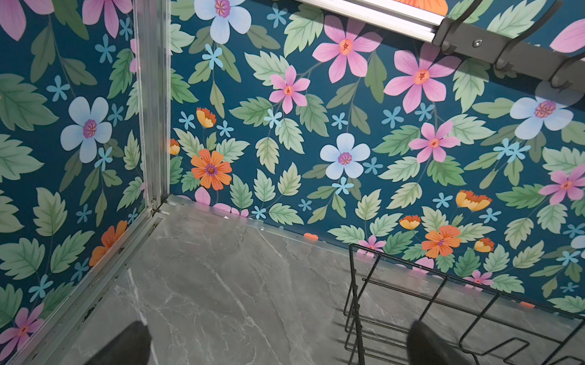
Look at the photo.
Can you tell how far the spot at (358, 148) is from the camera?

Around 18.5 inches.

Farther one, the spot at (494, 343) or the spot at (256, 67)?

That's the spot at (494, 343).

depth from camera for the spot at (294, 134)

I'd say 18.5 inches.

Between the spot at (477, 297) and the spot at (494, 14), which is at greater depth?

The spot at (477, 297), it's more distant.

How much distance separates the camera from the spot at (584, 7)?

Estimated at 13.5 inches.

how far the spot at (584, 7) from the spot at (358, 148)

My estimate is 12.3 inches.

